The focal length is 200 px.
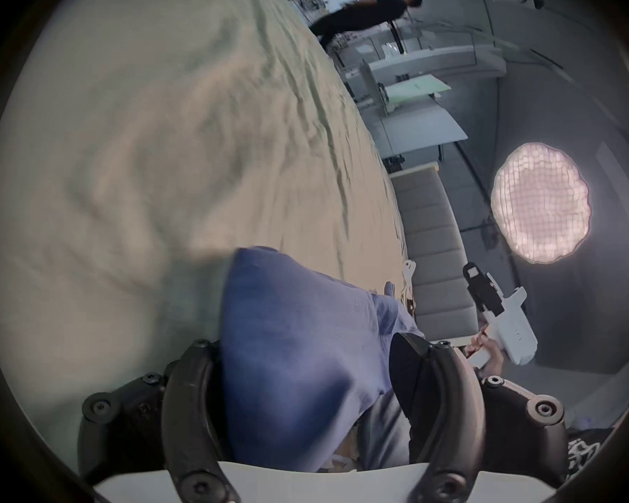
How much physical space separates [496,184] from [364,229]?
5.109 feet

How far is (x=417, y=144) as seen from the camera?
247.2 centimetres

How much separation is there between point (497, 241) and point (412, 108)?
433.0 centimetres

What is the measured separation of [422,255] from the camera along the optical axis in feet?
3.442

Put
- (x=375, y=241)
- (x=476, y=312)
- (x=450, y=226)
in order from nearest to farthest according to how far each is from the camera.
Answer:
(x=375, y=241) → (x=476, y=312) → (x=450, y=226)

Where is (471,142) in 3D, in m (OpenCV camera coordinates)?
(6.147, -4.301, 5.519)

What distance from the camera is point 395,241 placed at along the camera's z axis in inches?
28.06

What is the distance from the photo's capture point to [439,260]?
38.84 inches

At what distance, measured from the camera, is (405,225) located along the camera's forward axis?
116.1cm

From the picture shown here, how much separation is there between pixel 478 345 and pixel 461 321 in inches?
28.39

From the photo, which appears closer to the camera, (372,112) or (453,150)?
(372,112)

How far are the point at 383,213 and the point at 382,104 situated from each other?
3323 mm

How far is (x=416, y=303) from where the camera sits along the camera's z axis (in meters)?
0.979

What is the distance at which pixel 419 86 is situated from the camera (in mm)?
2753

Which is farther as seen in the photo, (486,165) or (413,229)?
(486,165)

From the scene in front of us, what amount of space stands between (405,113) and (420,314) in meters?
3.675

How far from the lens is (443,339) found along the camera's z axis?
2.780 ft

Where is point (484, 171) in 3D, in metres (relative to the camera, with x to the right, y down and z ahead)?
(5.880, -2.758, 4.984)

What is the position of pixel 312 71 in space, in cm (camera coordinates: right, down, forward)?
(-1.0, -33.1, 27.2)

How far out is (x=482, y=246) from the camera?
14.371ft

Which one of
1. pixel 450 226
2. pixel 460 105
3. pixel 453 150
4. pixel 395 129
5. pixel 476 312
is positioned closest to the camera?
pixel 476 312

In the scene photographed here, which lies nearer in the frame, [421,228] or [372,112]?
[421,228]

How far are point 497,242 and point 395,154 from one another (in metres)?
4.422
